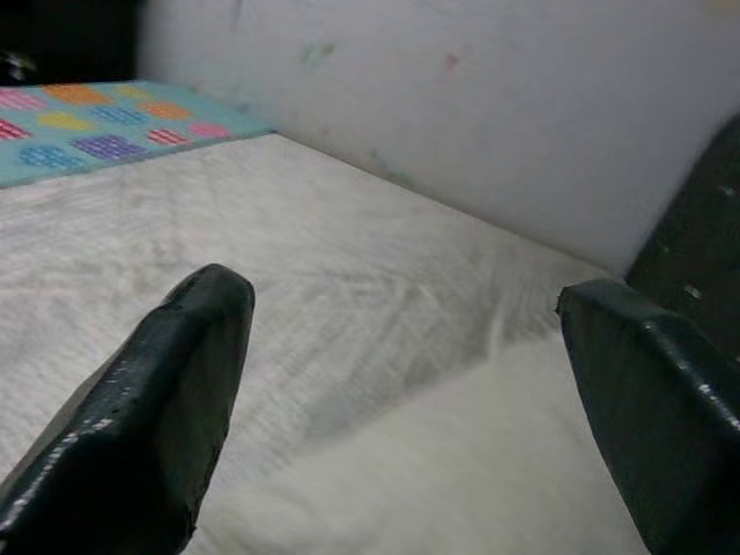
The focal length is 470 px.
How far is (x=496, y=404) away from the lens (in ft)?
1.679

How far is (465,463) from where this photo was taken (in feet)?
1.376

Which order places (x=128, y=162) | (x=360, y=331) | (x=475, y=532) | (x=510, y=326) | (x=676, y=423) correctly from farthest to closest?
(x=128, y=162), (x=510, y=326), (x=360, y=331), (x=475, y=532), (x=676, y=423)

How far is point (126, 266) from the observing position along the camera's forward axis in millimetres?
757

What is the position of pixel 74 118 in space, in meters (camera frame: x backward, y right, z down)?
(-1.196, -0.746, -0.387)

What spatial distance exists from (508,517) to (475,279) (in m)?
0.727

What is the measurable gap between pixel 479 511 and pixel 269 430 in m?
0.282

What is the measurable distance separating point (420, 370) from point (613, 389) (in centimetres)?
67.9

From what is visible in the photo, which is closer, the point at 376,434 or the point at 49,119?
the point at 376,434

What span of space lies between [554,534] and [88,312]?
61.8 cm

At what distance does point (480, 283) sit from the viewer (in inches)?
41.47

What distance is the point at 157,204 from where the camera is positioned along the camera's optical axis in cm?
95.4

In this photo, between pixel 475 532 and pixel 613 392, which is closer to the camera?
pixel 613 392

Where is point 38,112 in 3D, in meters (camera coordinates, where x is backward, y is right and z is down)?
(-1.165, -0.814, -0.390)

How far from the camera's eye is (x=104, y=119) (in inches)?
48.83

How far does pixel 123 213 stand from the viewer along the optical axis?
2.915 feet

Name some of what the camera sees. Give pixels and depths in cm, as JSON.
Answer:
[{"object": "pillow", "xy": [438, 463], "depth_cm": 42.0}]

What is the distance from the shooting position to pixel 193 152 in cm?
123.9
